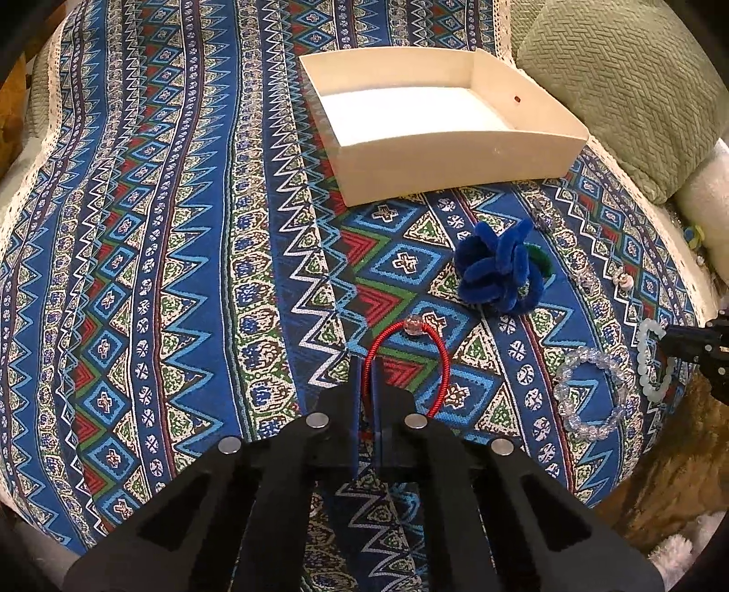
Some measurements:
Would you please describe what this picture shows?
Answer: A black gripper reaches toward a red bracelet on a blue patterned cloth, with an open pale box, a fuzzy blue flower-like ornament and beaded bracelets nearby, and a second black gripper at the right edge.
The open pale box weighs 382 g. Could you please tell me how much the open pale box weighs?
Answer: It weighs 382 g.
distance camera pixel column 434, row 427
Round it. Write numbers in words.
Answer: Seven centimetres
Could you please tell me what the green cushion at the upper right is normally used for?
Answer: It is normally used for resting or leaning against comfortably.
Which one is deeper in the image, the blue pipe-cleaner flower near column 497, row 269 or the open white box near column 456, row 164?
Answer: The open white box
Work out how far pixel column 327, row 492 is from the camera's viewpoint. Round it. Write numbers in words.
Answer: Ten centimetres
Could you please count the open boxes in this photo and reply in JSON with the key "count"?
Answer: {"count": 1}
